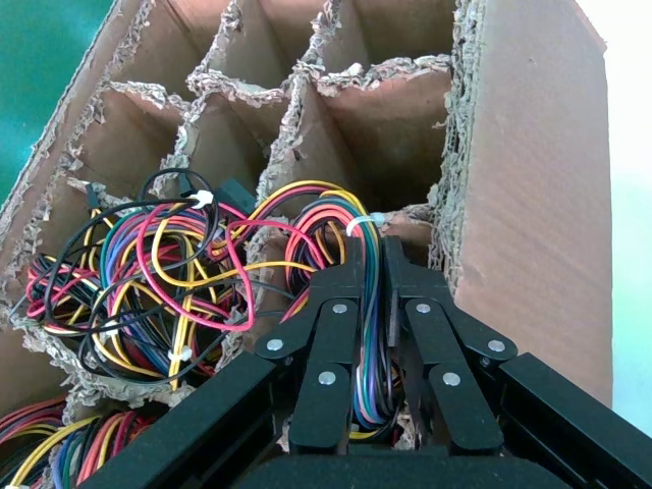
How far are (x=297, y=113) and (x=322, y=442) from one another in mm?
193

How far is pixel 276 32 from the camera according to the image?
0.346 meters

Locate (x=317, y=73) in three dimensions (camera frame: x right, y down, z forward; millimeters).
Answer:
(-5, -95, 249)

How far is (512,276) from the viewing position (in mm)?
176

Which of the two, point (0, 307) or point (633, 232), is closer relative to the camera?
point (0, 307)

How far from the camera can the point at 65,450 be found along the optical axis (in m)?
0.196

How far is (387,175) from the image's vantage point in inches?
12.66

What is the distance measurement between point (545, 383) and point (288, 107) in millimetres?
195

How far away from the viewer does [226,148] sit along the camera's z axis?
293mm

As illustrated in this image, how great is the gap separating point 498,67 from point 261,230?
13.4cm

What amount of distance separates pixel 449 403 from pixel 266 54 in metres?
0.314

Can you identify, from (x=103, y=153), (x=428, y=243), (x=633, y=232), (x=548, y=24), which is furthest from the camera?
(x=633, y=232)

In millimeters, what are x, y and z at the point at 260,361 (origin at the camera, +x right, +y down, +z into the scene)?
(-15, 27, 103)

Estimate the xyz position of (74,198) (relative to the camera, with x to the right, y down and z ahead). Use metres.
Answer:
(-0.157, -0.029, 0.286)

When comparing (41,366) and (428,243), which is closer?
(428,243)

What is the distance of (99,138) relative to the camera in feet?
0.993

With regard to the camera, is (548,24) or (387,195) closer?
(548,24)

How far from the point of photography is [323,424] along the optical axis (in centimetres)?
8.3

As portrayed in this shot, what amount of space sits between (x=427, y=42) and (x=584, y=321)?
21.7 cm

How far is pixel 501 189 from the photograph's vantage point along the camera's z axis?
183mm

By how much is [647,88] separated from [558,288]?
0.357 metres

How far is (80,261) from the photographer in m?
0.245

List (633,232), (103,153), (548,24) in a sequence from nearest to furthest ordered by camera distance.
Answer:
(548,24) → (103,153) → (633,232)
